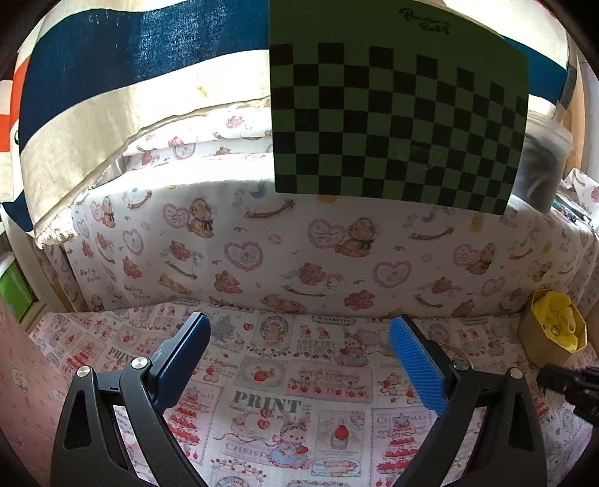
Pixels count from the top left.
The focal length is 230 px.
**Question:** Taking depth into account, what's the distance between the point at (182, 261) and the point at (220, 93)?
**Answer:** I'd say 162 millimeters.

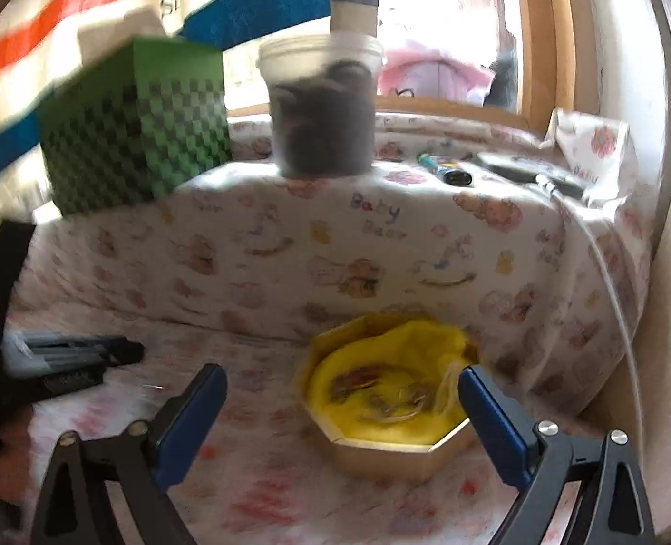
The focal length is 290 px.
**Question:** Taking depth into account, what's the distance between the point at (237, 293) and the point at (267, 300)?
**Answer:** I'd say 28 millimeters.

